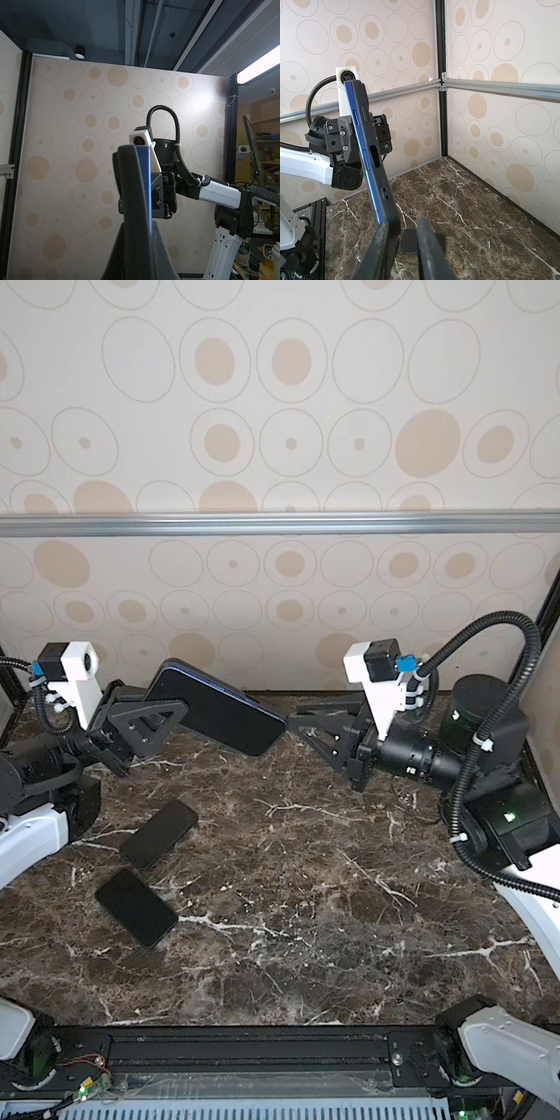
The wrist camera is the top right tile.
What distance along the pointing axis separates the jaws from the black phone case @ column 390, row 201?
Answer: 14 millimeters
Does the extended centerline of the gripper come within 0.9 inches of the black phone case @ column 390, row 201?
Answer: yes
